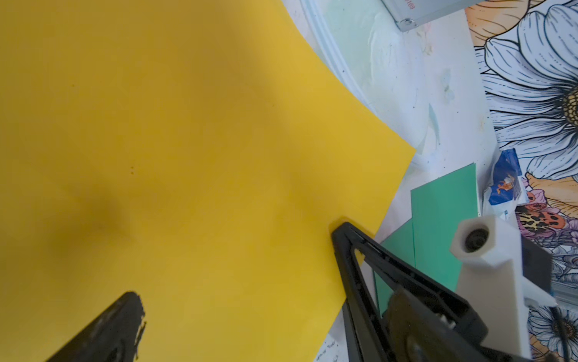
Of the spot at (67, 333) and the spot at (556, 258), the camera is farther from the spot at (556, 258).
A string stretched from the spot at (60, 98) to the spot at (12, 317) would measure 3 in.
Measured in 3D, the distance from the spot at (295, 110) to the spot at (556, 258) is 33 in.
Along the camera's viewing axis, the spot at (295, 110) is 7 in out.
Taking depth into account, the spot at (316, 206) and the spot at (67, 333) are 6 in apart.
